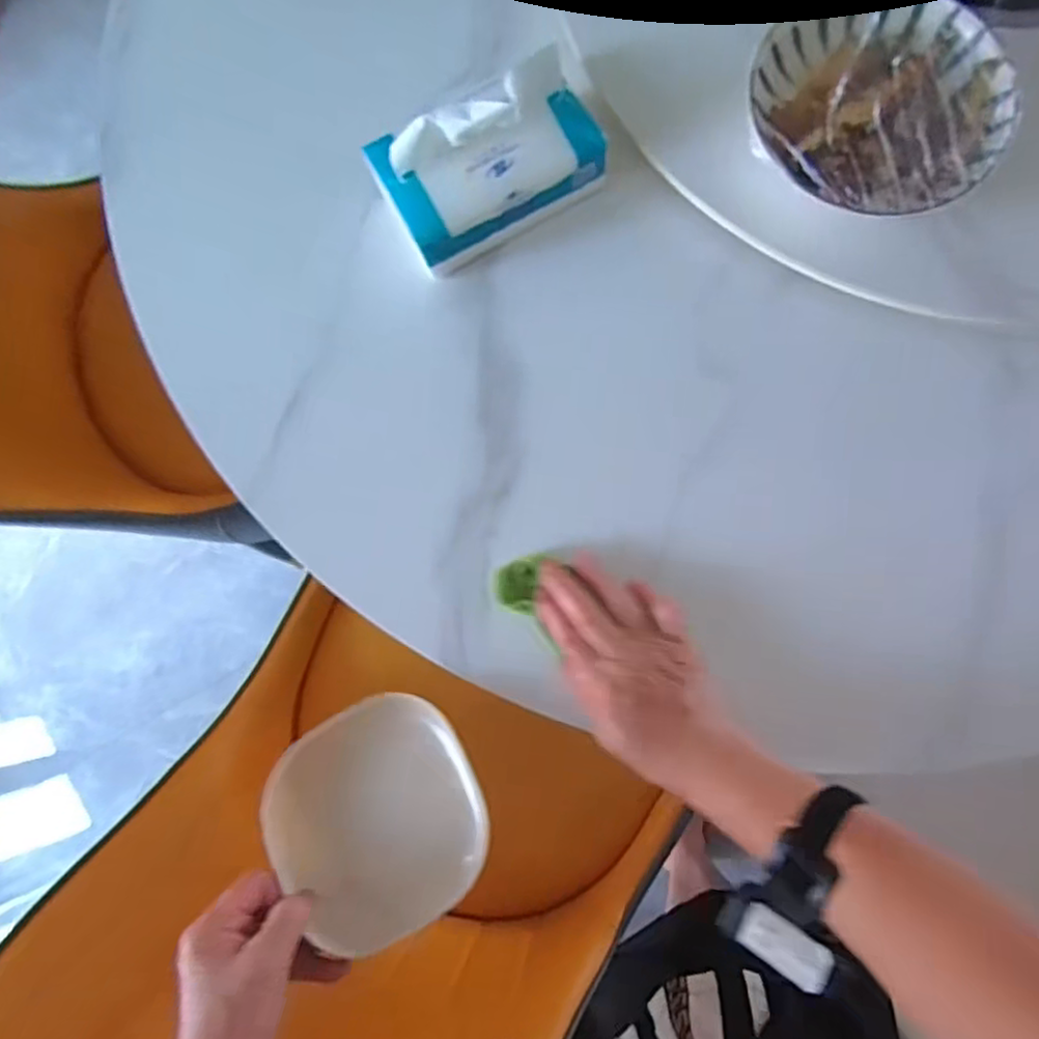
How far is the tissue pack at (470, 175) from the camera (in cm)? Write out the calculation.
Endpoints: (395, 214), (588, 109)
Actual size ~ 16.0 cm
Size in the image = sqrt((588 - 395)**2 + (214 - 109)**2) = 220 px
Focal length ~ 680 px
Depth = focal length * actual size / size in the image = 680 * 16.0 / 220 = 49.5 cm
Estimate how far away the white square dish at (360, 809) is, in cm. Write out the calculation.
Endpoints: (324, 721), (425, 927)
Actual size ~ 15.0 cm
Size in the image = sqrt((425 - 324)**2 + (927 - 721)**2) = 229 px
Depth = focal length * actual size / size in the image = 680 * 15.0 / 229 = 44.5 cm
